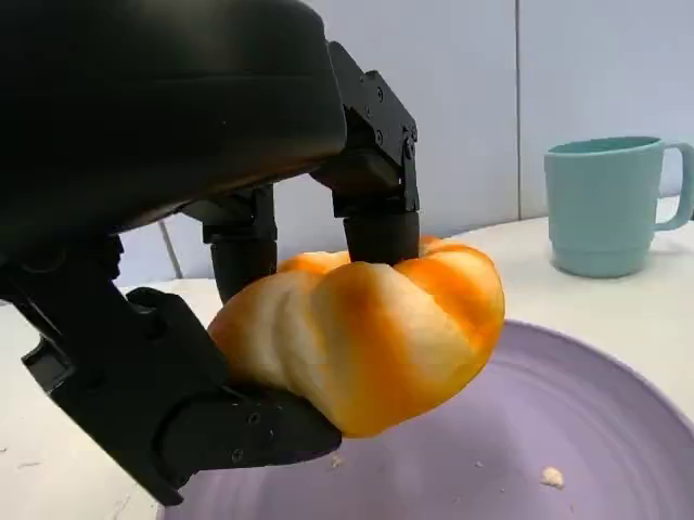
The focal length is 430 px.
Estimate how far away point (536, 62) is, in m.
0.401
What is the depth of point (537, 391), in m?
0.197
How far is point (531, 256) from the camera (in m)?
0.356
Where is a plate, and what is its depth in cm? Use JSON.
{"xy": [565, 432], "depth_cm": 17.5}
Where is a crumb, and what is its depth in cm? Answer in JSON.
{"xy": [553, 477], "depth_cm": 16.0}
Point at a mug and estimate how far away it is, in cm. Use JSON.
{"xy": [607, 206], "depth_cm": 27.9}
